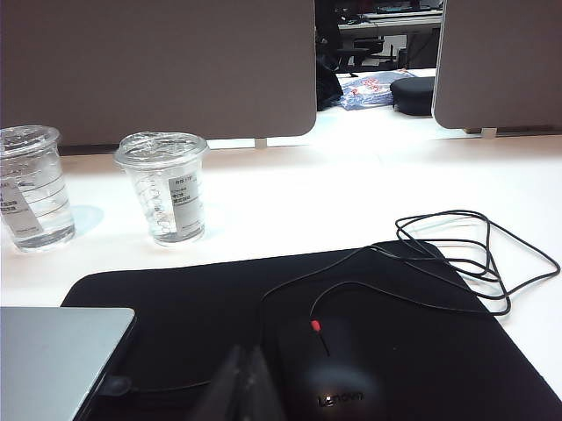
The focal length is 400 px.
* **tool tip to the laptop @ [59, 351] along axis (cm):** 12.1
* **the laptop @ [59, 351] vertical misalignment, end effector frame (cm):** down: 14.9
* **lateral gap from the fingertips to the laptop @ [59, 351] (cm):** left: 15.2
